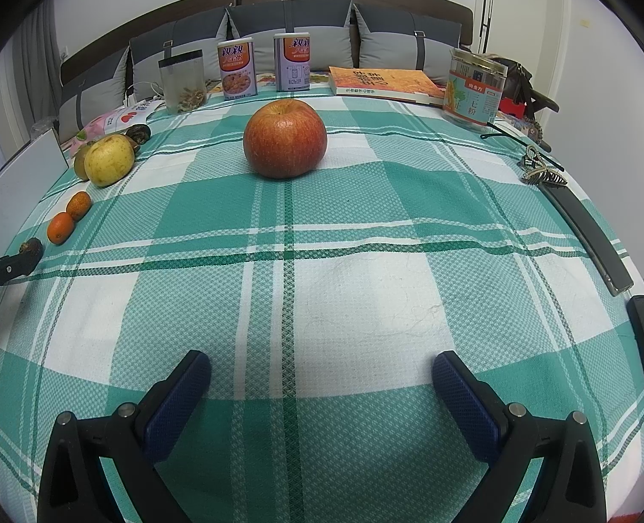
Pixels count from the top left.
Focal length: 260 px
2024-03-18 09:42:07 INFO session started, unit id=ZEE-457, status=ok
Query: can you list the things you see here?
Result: there's an apple, some yellowish and orange fruits, a few cans and jars, an orange book or box, a black strap-like thing, grey cushions and a gripper on a checked tablecloth.
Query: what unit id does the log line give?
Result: the unit id in the log is ZEE-457.
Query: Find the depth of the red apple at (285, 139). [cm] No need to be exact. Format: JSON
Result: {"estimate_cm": 17}
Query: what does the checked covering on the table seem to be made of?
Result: woven fabric
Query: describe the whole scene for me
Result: a table with a green and white checked cloth has a reddish apple near the middle and some smaller orange and yellowish fruits off to the left. cans, jars and a flat orange item sit toward the back, with grey cushions behind them. two dark gripper fingers reach in from the bottom of the view.
